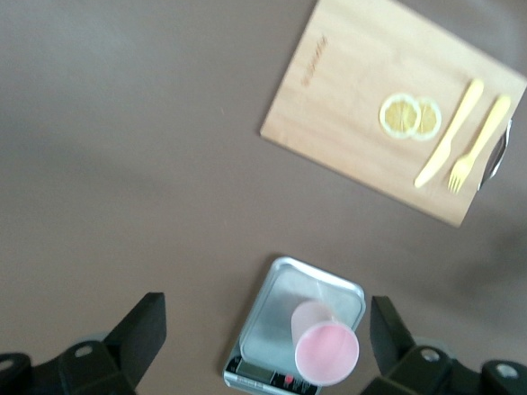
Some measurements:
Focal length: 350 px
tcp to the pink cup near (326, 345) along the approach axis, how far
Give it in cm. Around 22 cm to go.
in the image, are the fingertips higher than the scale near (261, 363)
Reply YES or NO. YES.
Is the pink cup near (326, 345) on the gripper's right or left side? Hmm, right.
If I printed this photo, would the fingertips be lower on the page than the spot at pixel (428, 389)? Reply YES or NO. NO.
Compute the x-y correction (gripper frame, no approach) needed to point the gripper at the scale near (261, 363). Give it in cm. The in-plane displacement from the gripper axis to the scale near (261, 363) amounts to 3 cm left and 22 cm down.
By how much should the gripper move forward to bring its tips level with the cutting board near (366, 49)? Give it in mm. Approximately 330 mm.
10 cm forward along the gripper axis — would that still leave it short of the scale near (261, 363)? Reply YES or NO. YES
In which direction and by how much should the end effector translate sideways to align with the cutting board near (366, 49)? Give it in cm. Maybe 11 cm right.
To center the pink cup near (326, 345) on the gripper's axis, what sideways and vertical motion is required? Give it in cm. It's 5 cm right and 14 cm down in the gripper's frame.
